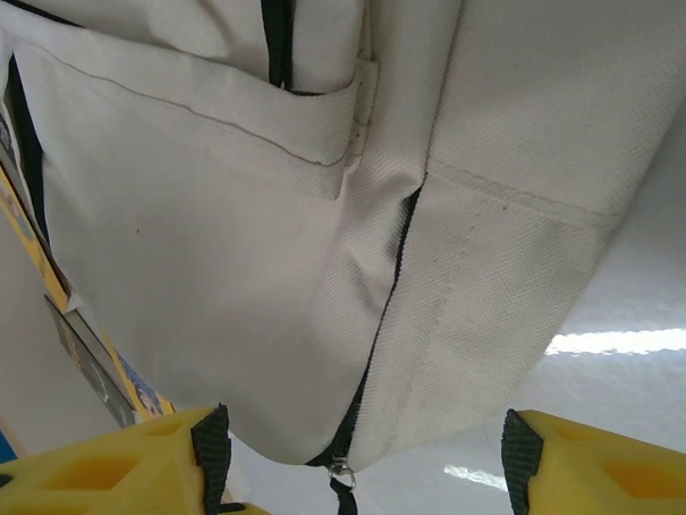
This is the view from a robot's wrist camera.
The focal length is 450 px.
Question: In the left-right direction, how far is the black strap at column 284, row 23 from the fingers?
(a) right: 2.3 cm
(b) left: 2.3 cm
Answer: (b) left: 2.3 cm

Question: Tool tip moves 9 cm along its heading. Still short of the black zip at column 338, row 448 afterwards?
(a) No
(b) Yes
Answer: (a) No

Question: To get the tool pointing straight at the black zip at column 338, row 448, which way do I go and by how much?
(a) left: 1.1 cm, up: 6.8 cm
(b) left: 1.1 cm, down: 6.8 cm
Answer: (b) left: 1.1 cm, down: 6.8 cm

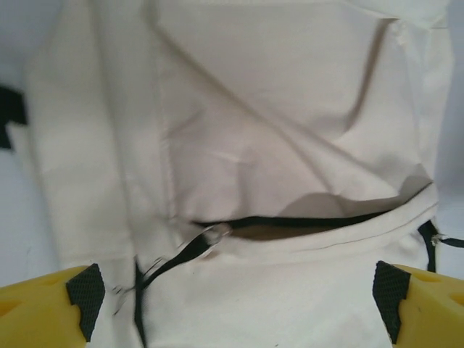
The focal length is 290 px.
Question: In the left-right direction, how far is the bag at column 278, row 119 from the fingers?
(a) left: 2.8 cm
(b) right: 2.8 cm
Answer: (b) right: 2.8 cm

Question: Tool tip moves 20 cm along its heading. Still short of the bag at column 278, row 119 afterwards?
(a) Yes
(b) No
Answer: (b) No

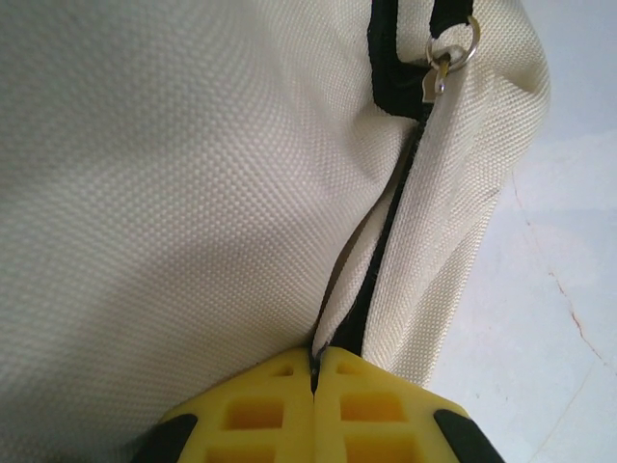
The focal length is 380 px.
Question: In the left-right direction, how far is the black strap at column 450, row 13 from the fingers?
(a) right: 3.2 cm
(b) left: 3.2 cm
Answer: (a) right: 3.2 cm

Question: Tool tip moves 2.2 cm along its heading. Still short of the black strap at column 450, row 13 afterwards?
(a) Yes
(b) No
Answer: (a) Yes

